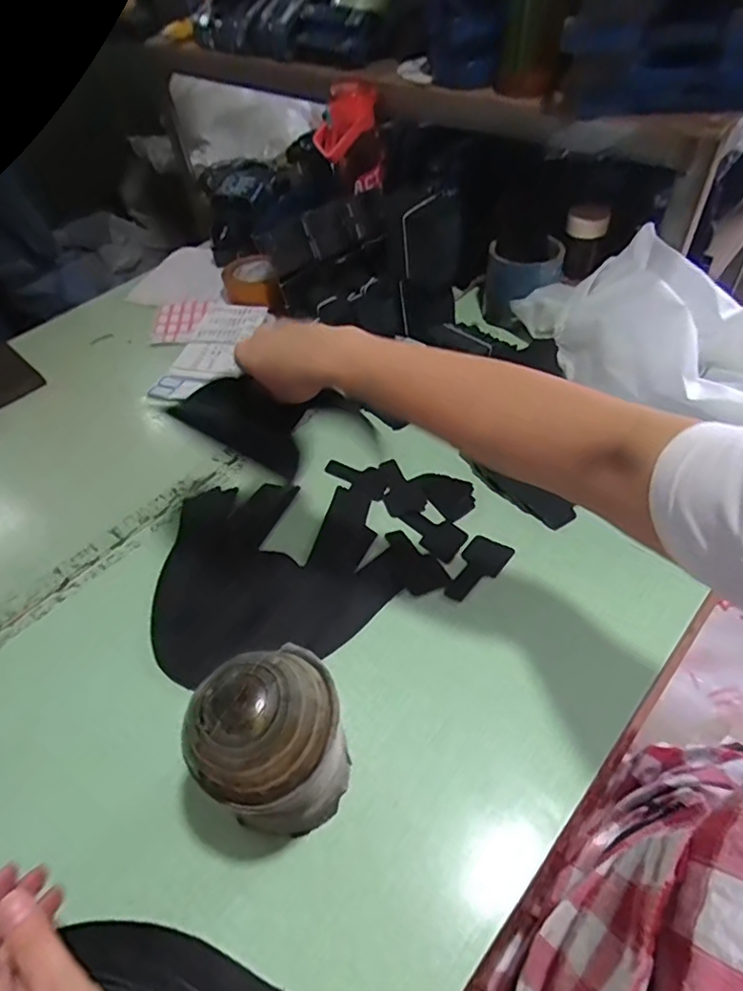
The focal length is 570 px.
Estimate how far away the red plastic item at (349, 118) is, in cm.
85.2
